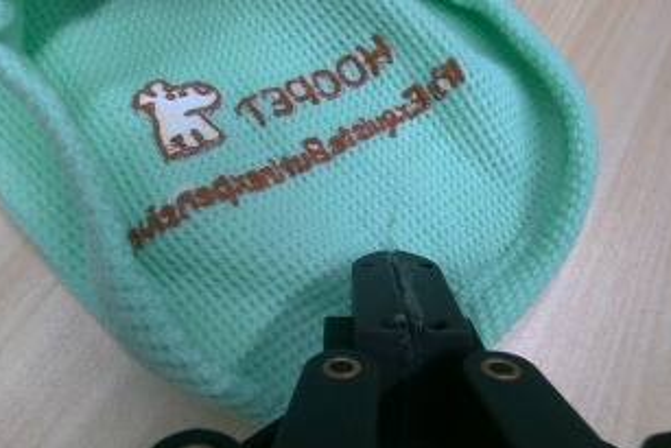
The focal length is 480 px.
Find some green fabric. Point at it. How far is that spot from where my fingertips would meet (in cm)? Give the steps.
Where the fingertips would meet: pixel (390, 293), depth: about 11.4 cm
Green fabric: pixel (409, 145), depth: about 10.7 cm
Ahead = object depth - fingertip depth = 10.7 - 11.4 = -0.7 cm
Right of the fingertips: about 0.4 cm
Down from the fingertips: about -3.4 cm
Straight-line distance = sqrt(ahead^2 + right^2 + down^2) = sqrt((-0.7)^2 + 0.4^2 + (-3.4)^2) = 3.5 cm
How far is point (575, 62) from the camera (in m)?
0.150
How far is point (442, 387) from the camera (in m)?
0.075
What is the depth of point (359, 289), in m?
0.086
